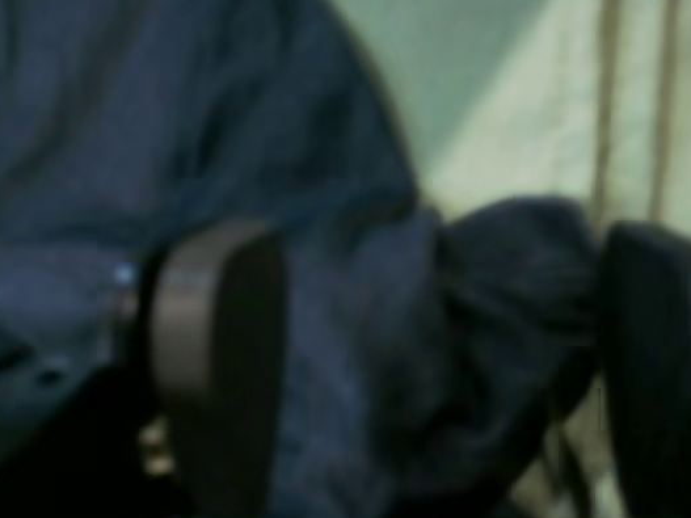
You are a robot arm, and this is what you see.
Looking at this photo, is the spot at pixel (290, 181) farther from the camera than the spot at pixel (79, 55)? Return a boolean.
false
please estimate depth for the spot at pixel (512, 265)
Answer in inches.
6.1
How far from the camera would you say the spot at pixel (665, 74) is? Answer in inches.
6.7
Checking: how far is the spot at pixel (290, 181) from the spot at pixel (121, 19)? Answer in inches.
3.0
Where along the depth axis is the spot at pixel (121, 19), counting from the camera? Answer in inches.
8.5
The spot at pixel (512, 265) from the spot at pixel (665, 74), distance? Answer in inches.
2.5
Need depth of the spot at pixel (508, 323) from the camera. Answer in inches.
6.0
